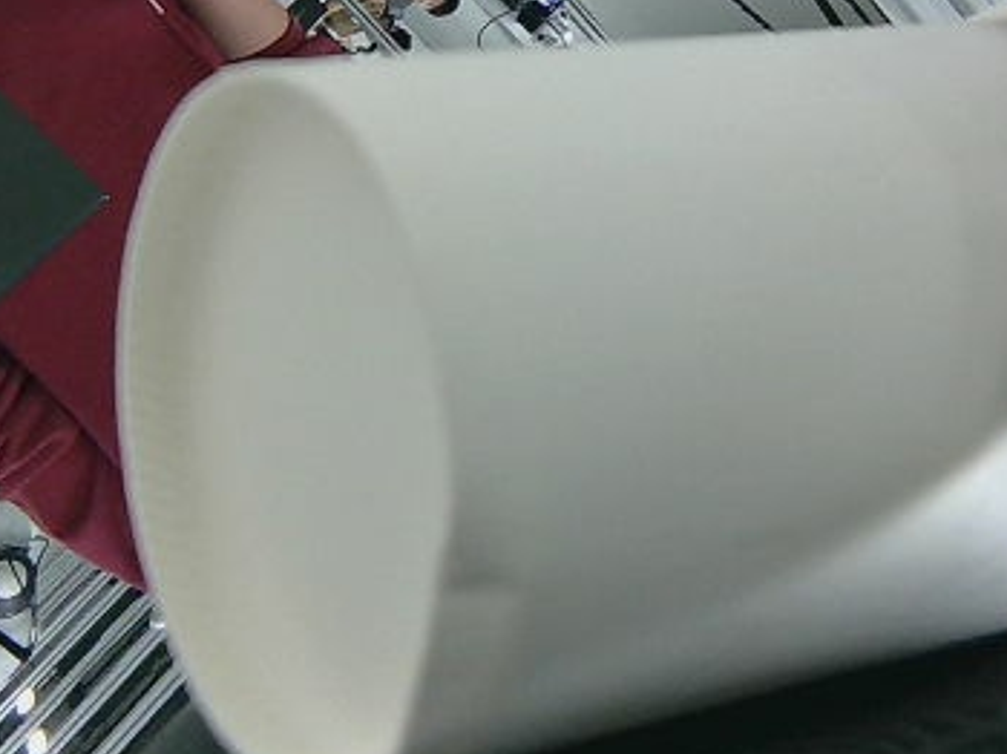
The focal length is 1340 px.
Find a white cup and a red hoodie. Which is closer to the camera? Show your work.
White cup: pixel (591, 389), depth ≈ 8.8 cm
Red hoodie: pixel (73, 21), depth ≈ 119.6 cm
Comparison: 8.8 < 119.6
Answer: white cup
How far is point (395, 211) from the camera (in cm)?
8.8
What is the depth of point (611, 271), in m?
0.091
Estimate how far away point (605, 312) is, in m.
0.090
